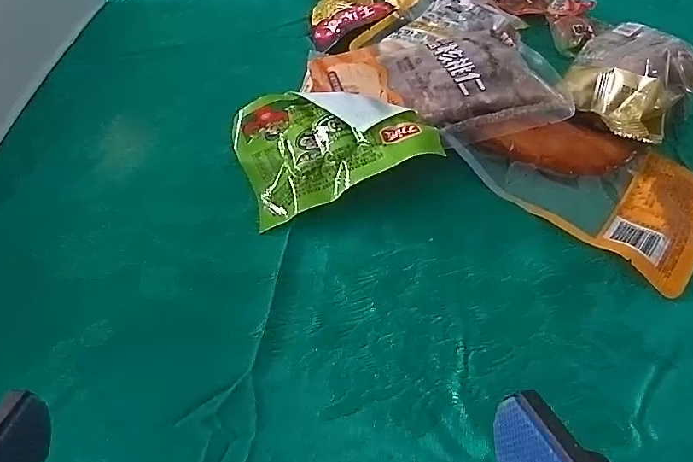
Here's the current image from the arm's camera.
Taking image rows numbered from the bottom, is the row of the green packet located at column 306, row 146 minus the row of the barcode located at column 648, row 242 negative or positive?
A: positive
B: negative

A

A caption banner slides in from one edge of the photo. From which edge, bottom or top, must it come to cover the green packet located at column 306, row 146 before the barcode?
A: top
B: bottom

A

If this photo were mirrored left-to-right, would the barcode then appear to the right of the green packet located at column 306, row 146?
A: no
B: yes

A

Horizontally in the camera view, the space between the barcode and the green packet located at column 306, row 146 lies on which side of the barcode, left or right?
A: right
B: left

B

